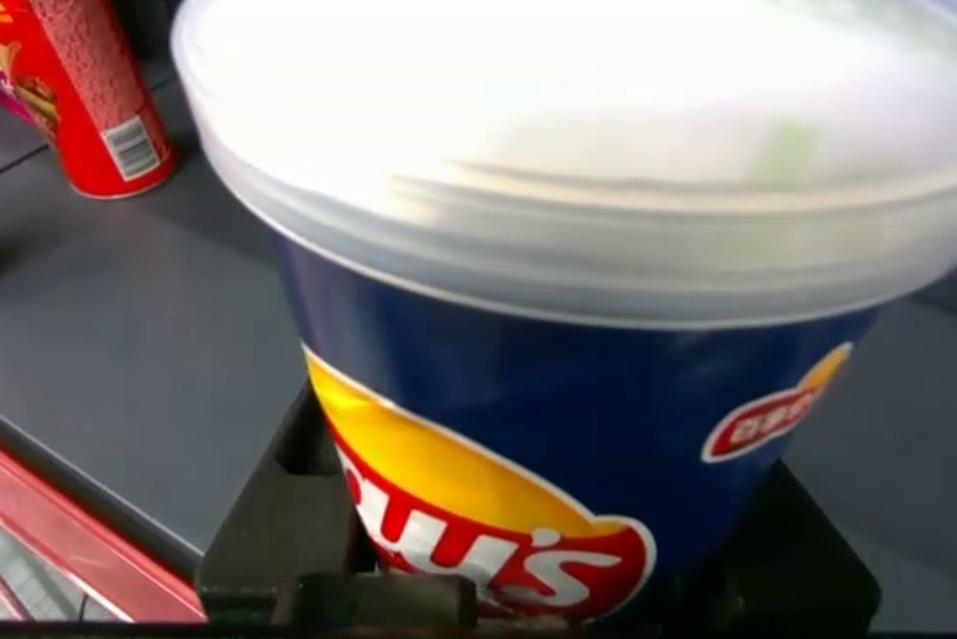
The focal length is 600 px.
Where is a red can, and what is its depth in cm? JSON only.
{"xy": [54, 38], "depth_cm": 29.0}
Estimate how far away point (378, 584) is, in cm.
7.0
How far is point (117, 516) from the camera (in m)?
0.24
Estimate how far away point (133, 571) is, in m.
0.23
